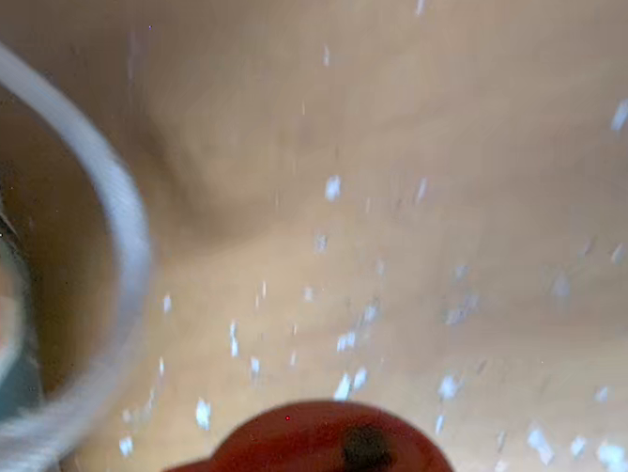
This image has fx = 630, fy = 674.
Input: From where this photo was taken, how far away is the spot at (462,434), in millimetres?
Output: approximately 252 millimetres
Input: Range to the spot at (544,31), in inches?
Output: approximately 9.8 inches
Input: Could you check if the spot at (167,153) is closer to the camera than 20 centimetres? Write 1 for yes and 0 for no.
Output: 0
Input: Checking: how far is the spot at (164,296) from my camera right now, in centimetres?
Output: approximately 31.3 centimetres
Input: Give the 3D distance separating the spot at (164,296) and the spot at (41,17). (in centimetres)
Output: approximately 18.1 centimetres
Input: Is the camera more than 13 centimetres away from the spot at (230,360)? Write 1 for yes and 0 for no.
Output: 1
